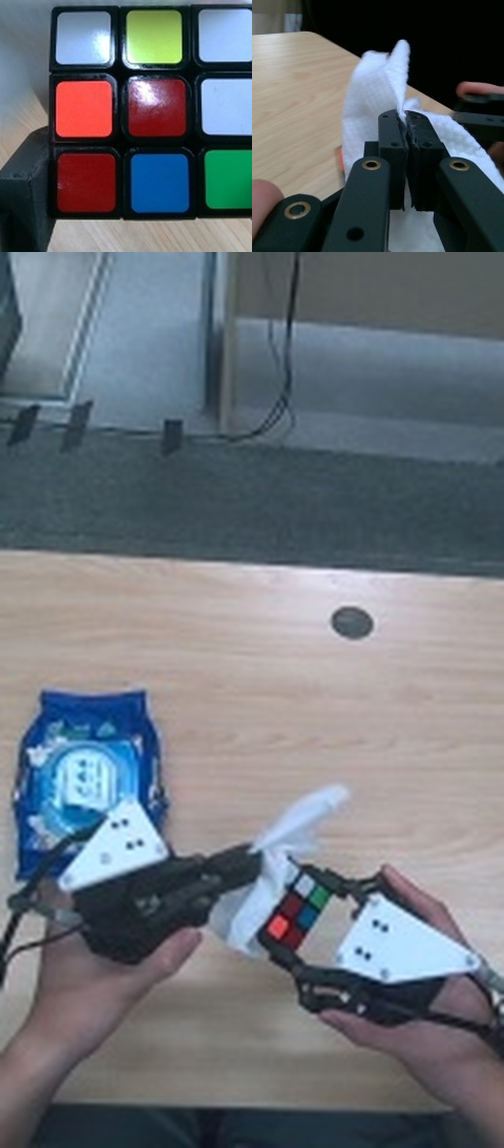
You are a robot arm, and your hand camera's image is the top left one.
Between the spot at pixel (174, 74) and the puzzle cube at (154, 110), the distance is 1 cm.
Of the spot at pixel (100, 230) and the puzzle cube at (154, 110), the one in front from the camera's view is the puzzle cube at (154, 110).
From where the picture was taken, the spot at pixel (174, 74) is about 8 cm away.
The spot at pixel (44, 216) lies at roughly 8 cm from the camera.
The distance between the lens and the spot at pixel (125, 162) is 8 cm.
The range from the camera to the spot at pixel (245, 94) is 8 cm.
